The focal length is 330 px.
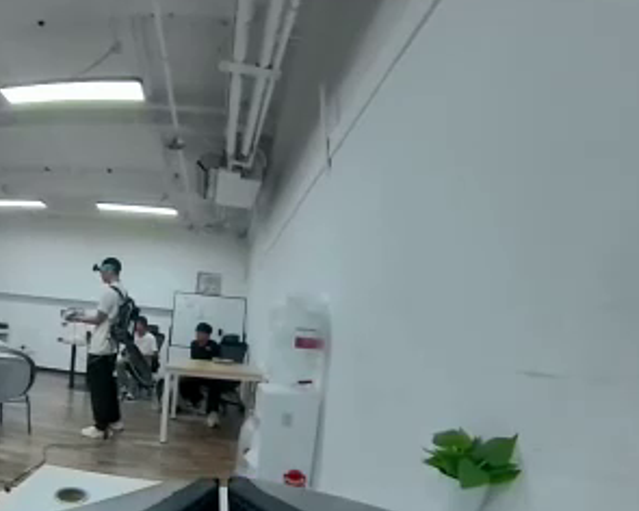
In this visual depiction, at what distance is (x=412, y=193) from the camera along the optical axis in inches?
39.62

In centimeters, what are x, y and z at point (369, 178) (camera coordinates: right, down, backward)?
(19.5, -29.7, -131.1)

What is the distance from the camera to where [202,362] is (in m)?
3.130

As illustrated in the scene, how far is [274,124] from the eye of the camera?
3.361m

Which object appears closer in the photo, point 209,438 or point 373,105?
point 373,105

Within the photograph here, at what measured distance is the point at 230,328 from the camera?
429.8 centimetres

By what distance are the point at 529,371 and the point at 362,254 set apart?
31.53 inches

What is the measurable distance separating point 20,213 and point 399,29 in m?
5.733

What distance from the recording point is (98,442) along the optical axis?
1.958 metres

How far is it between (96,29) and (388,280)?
2767mm

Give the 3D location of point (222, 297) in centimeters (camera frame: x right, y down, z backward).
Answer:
(-133.4, 56.9, -438.1)

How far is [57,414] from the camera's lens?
2334 mm

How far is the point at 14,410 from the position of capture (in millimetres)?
2117

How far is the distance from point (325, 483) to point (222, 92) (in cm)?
313.1

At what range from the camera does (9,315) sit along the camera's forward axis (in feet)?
11.769

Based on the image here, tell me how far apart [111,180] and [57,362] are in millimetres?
2811

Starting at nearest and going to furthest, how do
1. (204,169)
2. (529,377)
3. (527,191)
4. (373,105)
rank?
1. (529,377)
2. (527,191)
3. (373,105)
4. (204,169)

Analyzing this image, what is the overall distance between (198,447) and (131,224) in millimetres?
3510

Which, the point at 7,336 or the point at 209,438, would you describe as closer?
the point at 209,438

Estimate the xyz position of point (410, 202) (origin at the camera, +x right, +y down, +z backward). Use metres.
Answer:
(0.273, -0.160, -1.015)

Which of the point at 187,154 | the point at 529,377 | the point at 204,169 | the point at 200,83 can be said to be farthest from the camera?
the point at 187,154

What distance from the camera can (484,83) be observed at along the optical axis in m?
0.743

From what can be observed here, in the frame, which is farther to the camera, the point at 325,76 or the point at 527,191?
the point at 325,76
